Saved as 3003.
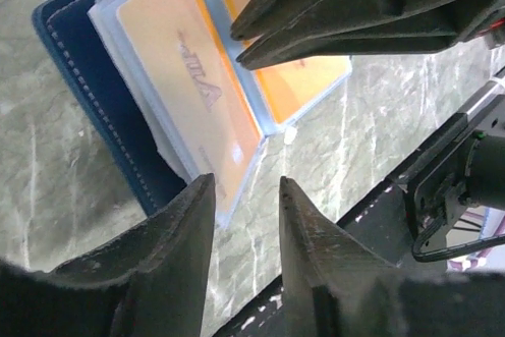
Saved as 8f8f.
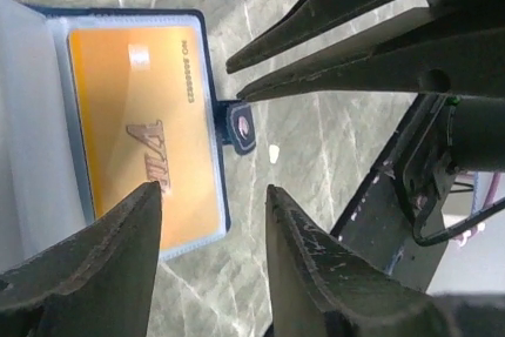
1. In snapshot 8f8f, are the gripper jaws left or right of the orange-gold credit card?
Right.
